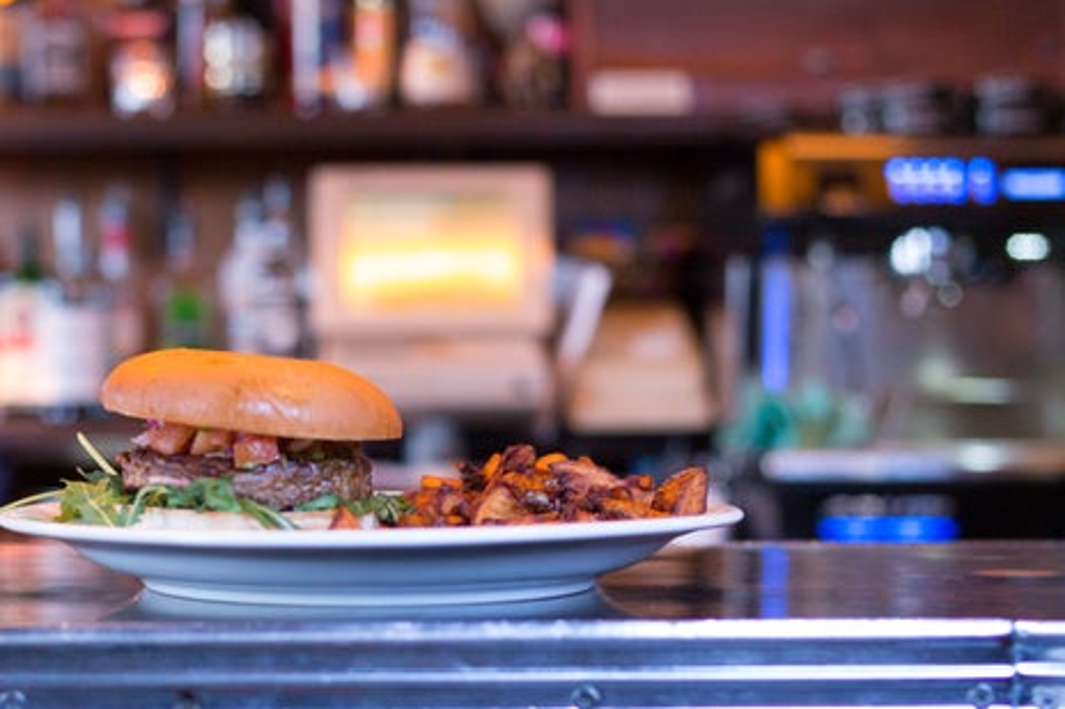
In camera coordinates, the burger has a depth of 116.9 cm.
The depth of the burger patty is 116.5 cm.
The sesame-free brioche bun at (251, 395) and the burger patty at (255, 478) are 3.7 cm apart.
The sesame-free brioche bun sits 114.4 cm from the camera.
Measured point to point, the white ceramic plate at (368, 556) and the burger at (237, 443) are 9.2 cm apart.
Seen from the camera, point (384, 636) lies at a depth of 108.2 cm.
